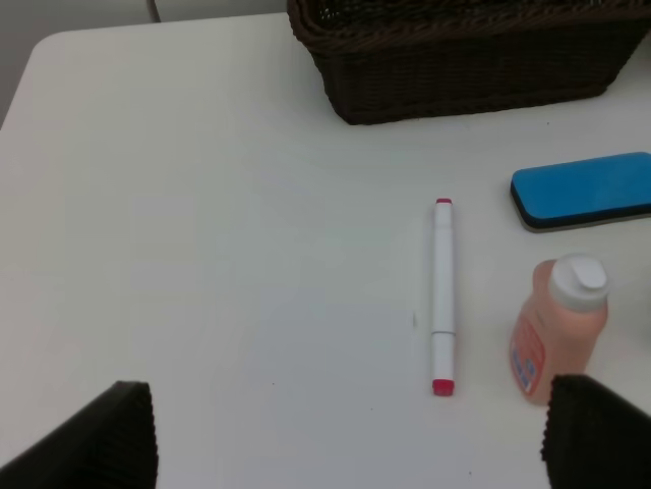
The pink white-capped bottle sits 8.4 inches from the gripper's fingertips.
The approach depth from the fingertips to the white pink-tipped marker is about 10.3 inches.
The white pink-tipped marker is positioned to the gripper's right.
